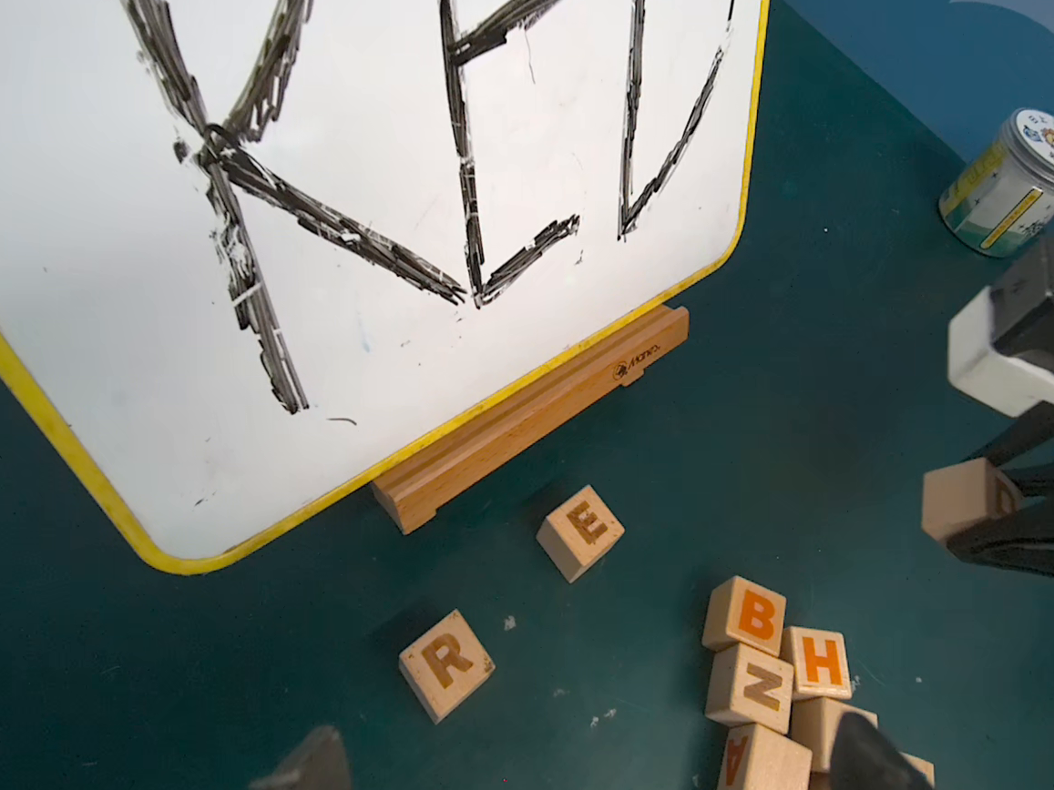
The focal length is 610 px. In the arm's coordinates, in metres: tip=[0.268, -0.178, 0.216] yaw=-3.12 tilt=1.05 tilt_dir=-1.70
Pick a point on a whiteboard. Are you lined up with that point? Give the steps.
Whiteboard: pixel (276, 91)
Going straight down, the gripper lands at: (467, 762)
Error right in the image ≈ -0.086 m
Error up in the image ≈ 0.154 m
Image right, in the arm's axes = (cos(yaw), sin(yaw)) = (cos(-3.12), sin(-3.12)) = (-1.000, -0.022)
Image up, in the arm's axes = (-sin(yaw), cos(yaw)) = (0.022, -1.000)
Move = error right * image right + error up * image up = -0.086 * (-1.000, -0.022) + 0.154 * (0.022, -1.000) = (0.089, -0.152) m
Goal = tip + move = (0.268, -0.178) + (0.089, -0.152) = (0.357, -0.330) m
Distance to move = sqrt(0.089^2 + (-0.152)^2) = 0.176 m
Lined up (within 0.02 m)? 0.176 >= 0.02, so no
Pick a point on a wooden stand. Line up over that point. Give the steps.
Wooden stand: pixel (500, 432)
Going straight down, the gripper lands at: (467, 762)
Error right in the image ≈ -0.001 m
Error up in the image ≈ 0.119 m
Image right, in the arm's axes = (cos(yaw), sin(yaw)) = (cos(-3.12), sin(-3.12)) = (-1.000, -0.022)
Image up, in the arm's axes = (-sin(yaw), cos(yaw)) = (0.022, -1.000)
Move = error right * image right + error up * image up = -0.001 * (-1.000, -0.022) + 0.119 * (0.022, -1.000) = (0.004, -0.119) m
Goal = tip + move = (0.268, -0.178) + (0.004, -0.119) = (0.272, -0.297) m
Distance to move = sqrt(0.004^2 + (-0.119)^2) = 0.119 m
Lined up already (within 0.02 m)? 0.119 >= 0.02, so no
